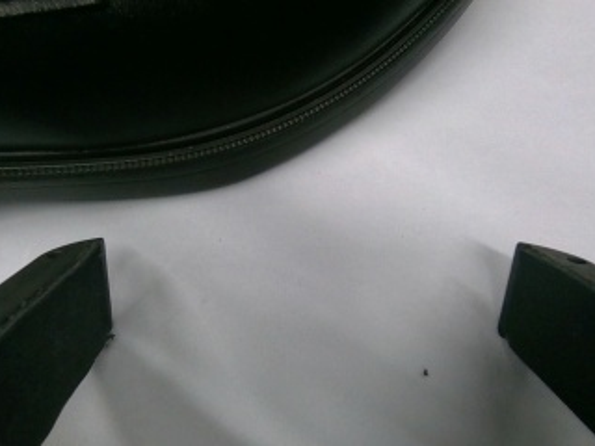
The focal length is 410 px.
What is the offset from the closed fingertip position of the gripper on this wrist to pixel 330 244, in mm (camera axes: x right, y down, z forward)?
(10, 0, 3)

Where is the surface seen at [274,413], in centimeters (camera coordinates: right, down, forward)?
(-0.6, 4.6, 9.7)

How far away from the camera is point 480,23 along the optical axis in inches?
5.99

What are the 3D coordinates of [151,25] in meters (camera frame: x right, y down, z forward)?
(-0.029, -0.040, 0.079)

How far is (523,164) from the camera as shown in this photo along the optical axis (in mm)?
131

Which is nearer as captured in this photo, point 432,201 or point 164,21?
point 164,21

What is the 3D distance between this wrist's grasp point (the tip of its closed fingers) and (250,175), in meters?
0.026

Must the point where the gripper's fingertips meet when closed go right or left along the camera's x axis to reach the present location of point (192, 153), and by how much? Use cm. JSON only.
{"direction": "left", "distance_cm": 2.6}

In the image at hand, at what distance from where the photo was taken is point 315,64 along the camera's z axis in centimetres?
10.6

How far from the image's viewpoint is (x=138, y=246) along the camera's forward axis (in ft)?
0.366

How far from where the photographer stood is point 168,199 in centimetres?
11.7

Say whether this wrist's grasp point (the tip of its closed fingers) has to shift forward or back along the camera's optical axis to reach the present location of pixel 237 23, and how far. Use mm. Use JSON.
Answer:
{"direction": "back", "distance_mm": 25}

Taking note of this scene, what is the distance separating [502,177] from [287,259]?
0.071m

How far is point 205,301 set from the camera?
0.107m

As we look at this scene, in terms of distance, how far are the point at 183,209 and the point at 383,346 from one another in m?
0.067

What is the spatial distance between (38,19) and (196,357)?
0.081 m

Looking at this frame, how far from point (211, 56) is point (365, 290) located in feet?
0.231

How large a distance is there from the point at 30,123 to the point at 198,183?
4.4 cm

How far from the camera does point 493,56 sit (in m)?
0.148

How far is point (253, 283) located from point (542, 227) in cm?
8.4

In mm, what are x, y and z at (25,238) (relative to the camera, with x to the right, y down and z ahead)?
(-72, 4, 101)

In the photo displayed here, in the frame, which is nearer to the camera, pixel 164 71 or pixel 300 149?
pixel 164 71

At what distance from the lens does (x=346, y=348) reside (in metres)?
0.104

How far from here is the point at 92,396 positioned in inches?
3.21
